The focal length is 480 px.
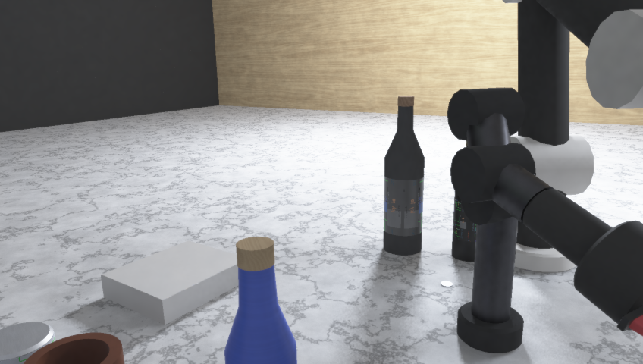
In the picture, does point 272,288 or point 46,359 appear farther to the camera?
point 46,359

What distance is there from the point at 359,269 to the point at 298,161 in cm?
98.6

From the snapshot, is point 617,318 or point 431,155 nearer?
point 617,318

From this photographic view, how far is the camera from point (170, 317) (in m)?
0.71

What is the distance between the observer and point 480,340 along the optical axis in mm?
621

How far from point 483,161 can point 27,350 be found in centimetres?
58.4

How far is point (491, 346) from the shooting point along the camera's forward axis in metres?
0.62

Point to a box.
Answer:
[172,280]

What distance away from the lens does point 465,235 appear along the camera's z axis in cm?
89.1

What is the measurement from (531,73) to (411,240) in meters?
0.37

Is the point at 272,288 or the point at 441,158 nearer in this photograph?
the point at 272,288

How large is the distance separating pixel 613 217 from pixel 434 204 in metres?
0.41

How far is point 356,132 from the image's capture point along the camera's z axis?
8.214 feet

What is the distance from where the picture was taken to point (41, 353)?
21.97 inches

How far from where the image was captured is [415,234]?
36.63 inches

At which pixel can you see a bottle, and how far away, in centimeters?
(403, 186), 90.1 centimeters

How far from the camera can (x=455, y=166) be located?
1.868 feet

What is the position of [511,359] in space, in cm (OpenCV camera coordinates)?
(24.0, 22.3, 61.0)

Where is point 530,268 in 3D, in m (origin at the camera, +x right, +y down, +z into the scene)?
(0.368, 0.152, 0.851)
